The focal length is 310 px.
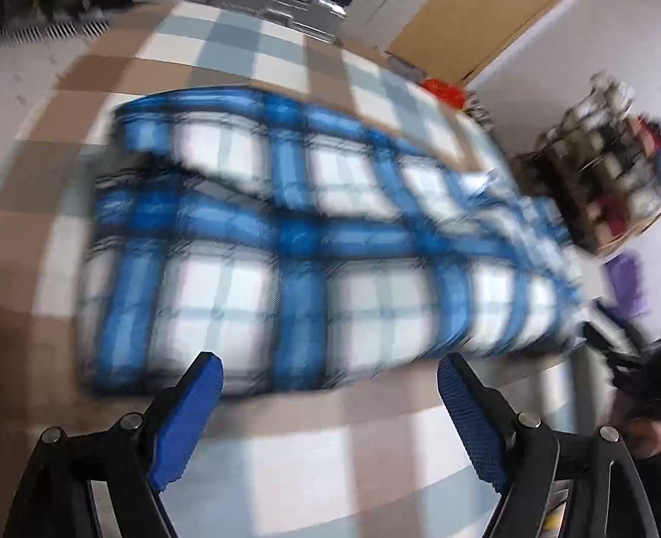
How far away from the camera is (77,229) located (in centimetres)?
12.7

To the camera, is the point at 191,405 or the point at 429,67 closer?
the point at 191,405

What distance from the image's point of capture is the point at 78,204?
5.13 inches

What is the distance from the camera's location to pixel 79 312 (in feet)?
0.37

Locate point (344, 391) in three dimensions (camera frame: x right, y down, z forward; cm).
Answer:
(0.8, 7.4, 18.1)

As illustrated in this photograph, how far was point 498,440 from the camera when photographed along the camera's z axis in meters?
0.06

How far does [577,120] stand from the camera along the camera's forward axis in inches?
38.50

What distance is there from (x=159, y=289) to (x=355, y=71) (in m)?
0.41

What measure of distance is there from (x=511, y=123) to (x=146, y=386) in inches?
79.69

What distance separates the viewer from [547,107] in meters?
1.27

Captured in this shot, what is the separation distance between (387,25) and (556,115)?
40.42 inches

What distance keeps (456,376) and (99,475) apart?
4.29 inches

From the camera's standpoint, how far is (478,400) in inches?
3.08

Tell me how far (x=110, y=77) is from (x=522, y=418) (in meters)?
0.32

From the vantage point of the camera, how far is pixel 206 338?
130 millimetres

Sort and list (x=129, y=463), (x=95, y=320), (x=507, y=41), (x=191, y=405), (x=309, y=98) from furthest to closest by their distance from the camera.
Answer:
(x=507, y=41) > (x=309, y=98) > (x=95, y=320) > (x=191, y=405) > (x=129, y=463)

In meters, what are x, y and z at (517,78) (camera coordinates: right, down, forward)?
(1.141, -1.166, 1.419)

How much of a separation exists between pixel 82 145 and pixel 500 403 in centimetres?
24.5

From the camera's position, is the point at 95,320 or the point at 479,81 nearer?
the point at 95,320

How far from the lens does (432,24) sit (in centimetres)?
133.9

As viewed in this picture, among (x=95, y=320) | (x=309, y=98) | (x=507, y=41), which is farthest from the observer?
(x=507, y=41)

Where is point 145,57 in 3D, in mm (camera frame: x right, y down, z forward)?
(-165, -190, 199)

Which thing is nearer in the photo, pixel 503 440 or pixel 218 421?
pixel 503 440
